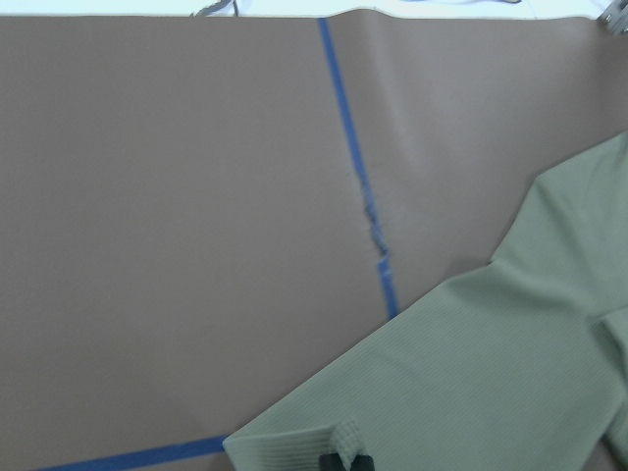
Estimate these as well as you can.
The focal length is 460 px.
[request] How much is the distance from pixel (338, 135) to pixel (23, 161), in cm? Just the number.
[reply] 27.5
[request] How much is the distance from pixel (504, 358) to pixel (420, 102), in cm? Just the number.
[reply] 26.6
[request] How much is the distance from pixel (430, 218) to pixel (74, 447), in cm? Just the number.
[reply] 33.1
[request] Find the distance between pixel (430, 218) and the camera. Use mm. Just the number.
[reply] 419
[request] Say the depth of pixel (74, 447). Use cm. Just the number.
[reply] 30.2
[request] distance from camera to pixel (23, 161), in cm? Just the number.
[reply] 38.0
